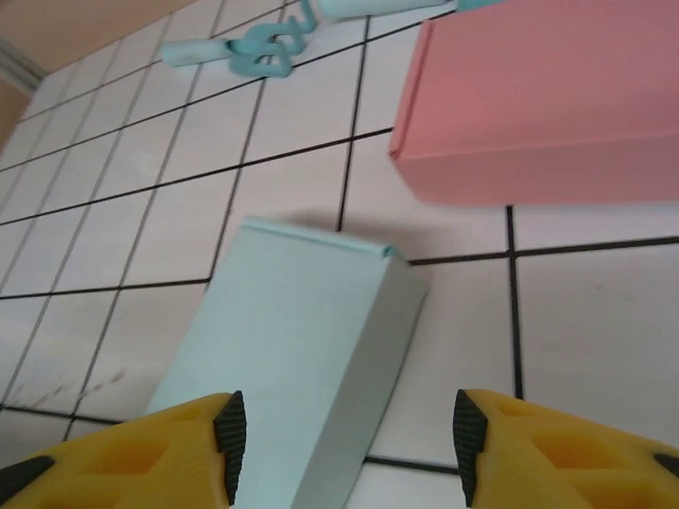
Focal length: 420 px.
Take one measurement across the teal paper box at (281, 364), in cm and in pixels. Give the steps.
Physical span ≈ 11.1 cm
Opposite edges: (191, 326), (385, 408)
Span in the image = √((385 − 191)² + (408 − 326)²) = 211 px
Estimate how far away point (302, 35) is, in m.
0.377
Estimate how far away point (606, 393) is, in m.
0.165
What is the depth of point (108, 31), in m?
0.633
